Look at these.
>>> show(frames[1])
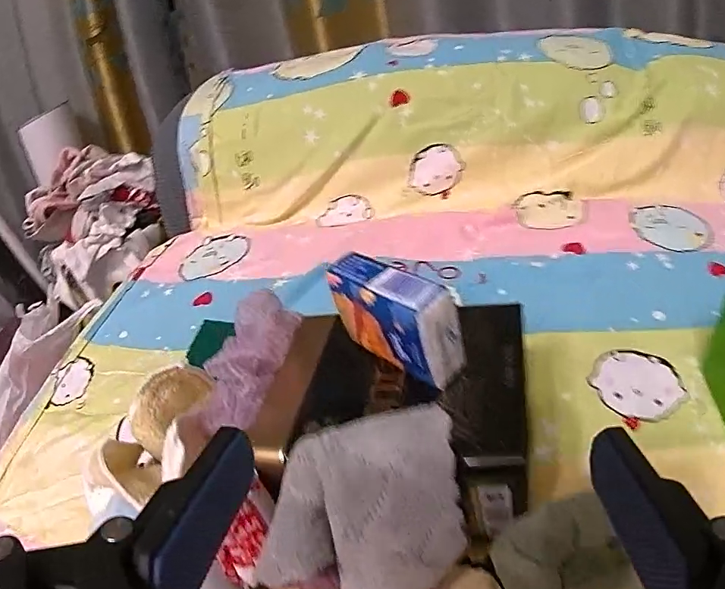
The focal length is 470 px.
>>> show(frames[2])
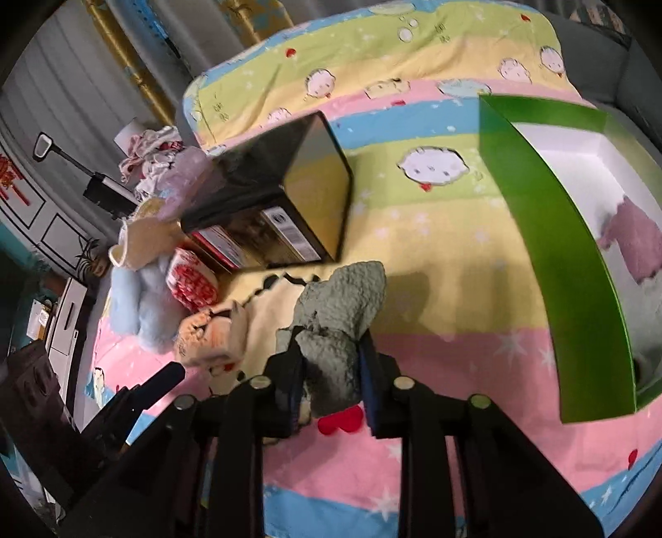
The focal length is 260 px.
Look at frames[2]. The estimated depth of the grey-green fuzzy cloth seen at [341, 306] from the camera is 10.7 centimetres.
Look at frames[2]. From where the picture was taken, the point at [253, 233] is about 18.4 centimetres away.
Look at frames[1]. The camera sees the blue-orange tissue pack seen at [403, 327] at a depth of 21.4 centimetres.
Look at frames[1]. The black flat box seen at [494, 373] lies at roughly 22.9 centimetres from the camera.
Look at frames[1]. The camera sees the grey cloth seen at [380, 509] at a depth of 18.2 centimetres.
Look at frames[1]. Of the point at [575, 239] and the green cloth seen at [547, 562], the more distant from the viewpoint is the point at [575, 239].
